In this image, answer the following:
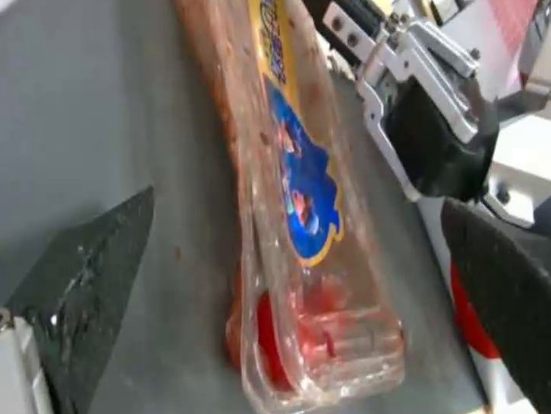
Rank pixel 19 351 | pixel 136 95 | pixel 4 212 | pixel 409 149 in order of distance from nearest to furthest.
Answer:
pixel 19 351 → pixel 4 212 → pixel 136 95 → pixel 409 149

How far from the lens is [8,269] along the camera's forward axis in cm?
9.7

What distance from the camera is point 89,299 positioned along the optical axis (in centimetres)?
8.6

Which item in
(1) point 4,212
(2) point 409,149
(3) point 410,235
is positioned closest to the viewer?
(1) point 4,212

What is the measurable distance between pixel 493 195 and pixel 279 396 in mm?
124

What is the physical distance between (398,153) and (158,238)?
12.3 cm

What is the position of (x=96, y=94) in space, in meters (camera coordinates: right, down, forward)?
(-0.067, -0.032, 0.139)

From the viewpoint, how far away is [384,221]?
0.302m

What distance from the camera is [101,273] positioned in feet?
0.298

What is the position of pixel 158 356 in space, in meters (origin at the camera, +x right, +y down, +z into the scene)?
(-0.038, 0.036, 0.119)

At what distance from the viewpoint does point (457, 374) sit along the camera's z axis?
0.299 meters

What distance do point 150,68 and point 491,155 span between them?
0.159 meters

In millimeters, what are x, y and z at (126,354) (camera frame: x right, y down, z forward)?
(-45, 34, 112)

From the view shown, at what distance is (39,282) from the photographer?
79 mm

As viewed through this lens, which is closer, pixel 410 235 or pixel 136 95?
pixel 136 95

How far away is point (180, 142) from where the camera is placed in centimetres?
16.3

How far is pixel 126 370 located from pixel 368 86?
149 millimetres

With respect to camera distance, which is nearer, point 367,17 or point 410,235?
point 367,17

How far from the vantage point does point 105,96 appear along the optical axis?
0.141 meters

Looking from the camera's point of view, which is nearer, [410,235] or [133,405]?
[133,405]

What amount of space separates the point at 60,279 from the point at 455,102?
16.4 centimetres

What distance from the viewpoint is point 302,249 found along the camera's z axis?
14.4cm

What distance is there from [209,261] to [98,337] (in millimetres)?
63
